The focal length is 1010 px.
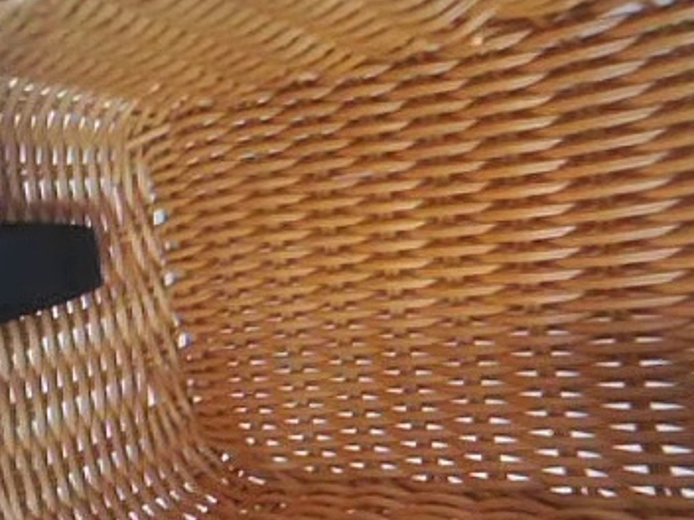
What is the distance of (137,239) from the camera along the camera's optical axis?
32.8 centimetres

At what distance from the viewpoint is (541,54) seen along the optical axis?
0.833 ft

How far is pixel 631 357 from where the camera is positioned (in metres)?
0.249

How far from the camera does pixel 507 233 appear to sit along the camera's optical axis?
26.7 centimetres

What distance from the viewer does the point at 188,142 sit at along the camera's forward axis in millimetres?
337

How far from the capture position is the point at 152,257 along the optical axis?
1.088ft

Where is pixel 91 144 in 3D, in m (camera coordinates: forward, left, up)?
(0.317, 0.079, 0.035)

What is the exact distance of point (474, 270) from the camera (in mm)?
275

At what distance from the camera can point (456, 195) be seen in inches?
10.86

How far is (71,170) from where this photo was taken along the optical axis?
1.026 ft

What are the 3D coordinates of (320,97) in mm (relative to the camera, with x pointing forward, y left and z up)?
(301, 8, 48)

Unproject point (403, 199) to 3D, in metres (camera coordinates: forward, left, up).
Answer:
(0.287, -0.016, 0.017)
